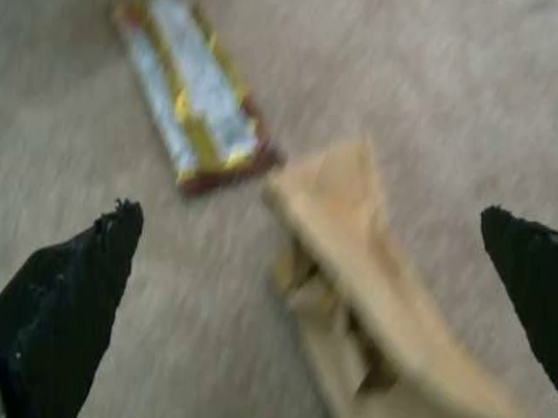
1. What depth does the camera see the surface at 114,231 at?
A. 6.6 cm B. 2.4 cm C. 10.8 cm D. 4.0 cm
C
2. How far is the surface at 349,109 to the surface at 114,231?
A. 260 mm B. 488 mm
A
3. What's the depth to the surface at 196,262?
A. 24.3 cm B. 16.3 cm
A
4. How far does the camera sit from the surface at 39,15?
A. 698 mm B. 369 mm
B
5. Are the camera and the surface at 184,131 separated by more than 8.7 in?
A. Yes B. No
A
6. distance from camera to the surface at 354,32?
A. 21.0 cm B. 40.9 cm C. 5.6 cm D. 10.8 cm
B
